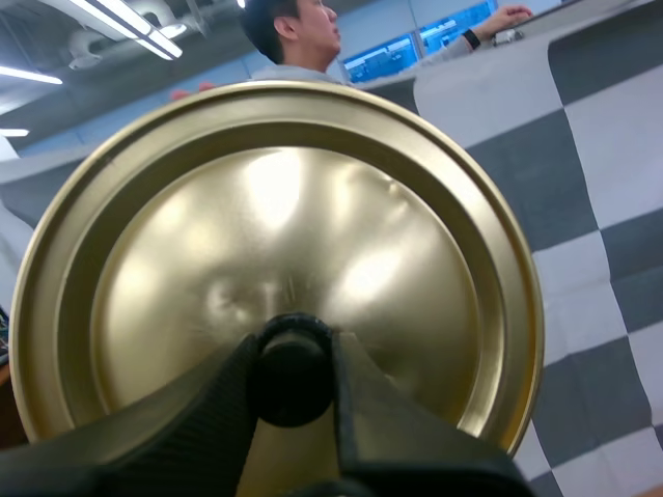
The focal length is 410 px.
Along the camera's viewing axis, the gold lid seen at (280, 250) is 15 cm out.
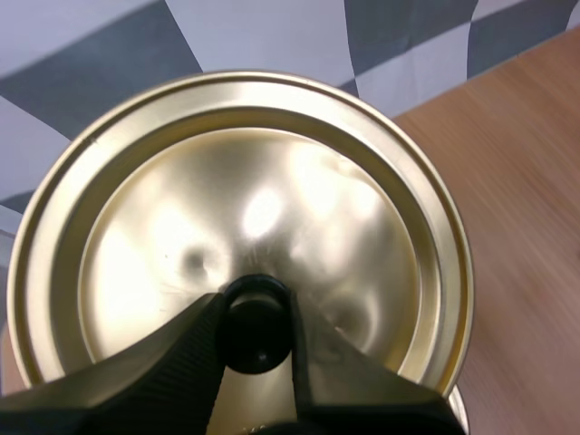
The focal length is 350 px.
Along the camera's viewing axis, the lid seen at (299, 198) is 16 cm out.
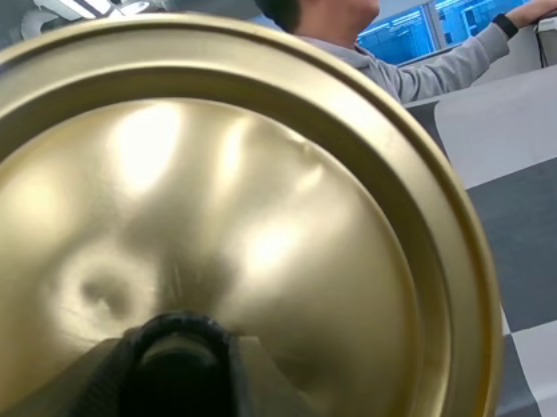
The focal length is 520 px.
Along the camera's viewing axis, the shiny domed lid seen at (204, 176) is 15 cm out.
